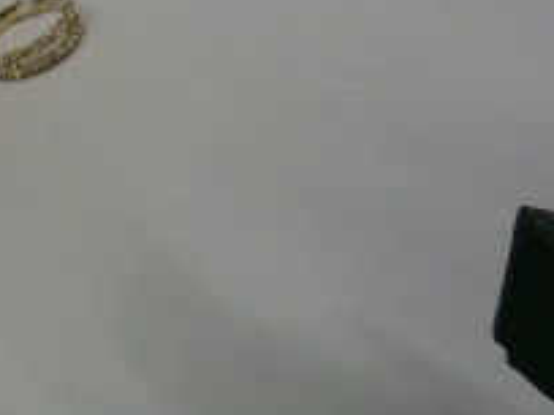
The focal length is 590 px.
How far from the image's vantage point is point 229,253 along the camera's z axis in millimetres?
151

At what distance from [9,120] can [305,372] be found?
129mm

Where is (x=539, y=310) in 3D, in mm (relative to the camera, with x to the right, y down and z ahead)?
(34, 14, 88)

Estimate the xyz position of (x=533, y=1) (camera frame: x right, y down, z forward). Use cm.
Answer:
(7.9, -6.5, 20.3)

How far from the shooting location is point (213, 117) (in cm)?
18.1

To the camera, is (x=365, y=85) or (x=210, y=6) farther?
(x=210, y=6)

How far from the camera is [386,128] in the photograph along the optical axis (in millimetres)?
174

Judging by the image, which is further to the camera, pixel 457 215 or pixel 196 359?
pixel 457 215

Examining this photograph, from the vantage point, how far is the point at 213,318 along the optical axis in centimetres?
14.0

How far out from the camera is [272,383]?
0.427 feet

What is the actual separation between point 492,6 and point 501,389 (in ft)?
0.416

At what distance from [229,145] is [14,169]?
0.068 meters

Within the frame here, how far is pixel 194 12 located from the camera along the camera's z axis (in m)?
0.217

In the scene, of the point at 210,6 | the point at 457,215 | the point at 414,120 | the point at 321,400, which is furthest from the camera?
the point at 210,6

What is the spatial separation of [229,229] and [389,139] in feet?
0.169

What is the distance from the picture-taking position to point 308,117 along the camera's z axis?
0.179 meters

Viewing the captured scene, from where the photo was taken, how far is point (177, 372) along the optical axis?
0.132 meters
